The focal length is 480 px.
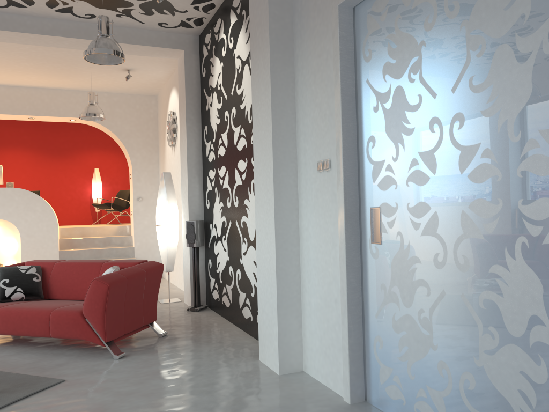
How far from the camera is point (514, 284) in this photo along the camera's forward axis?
1.95 metres

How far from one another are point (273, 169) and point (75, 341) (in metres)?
2.70

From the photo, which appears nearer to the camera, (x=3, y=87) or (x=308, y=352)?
(x=308, y=352)

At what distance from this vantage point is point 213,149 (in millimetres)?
5687

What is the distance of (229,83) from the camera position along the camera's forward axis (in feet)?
16.5

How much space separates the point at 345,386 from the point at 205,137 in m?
3.84

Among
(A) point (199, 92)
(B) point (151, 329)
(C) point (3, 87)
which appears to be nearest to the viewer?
(B) point (151, 329)

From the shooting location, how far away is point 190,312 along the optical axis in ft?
19.0

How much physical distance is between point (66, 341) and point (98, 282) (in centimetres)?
103

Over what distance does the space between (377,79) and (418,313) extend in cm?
134

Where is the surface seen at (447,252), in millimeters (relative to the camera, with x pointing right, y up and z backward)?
(834, -226, -2294)

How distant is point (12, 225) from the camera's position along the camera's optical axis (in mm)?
8596

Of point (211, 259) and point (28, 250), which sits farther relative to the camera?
point (28, 250)

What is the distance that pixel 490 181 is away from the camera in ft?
6.72

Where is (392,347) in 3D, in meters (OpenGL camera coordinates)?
(0.67, -0.81, -2.71)

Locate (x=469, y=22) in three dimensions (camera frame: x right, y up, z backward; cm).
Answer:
(88, 82, -213)

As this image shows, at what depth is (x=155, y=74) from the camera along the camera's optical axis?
25.6 feet

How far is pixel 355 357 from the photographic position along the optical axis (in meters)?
2.96

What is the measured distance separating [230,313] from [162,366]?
4.92ft

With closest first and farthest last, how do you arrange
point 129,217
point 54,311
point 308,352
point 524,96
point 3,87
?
point 524,96 → point 308,352 → point 54,311 → point 3,87 → point 129,217

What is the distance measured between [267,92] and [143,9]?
2.63 m

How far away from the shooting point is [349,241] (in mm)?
2954
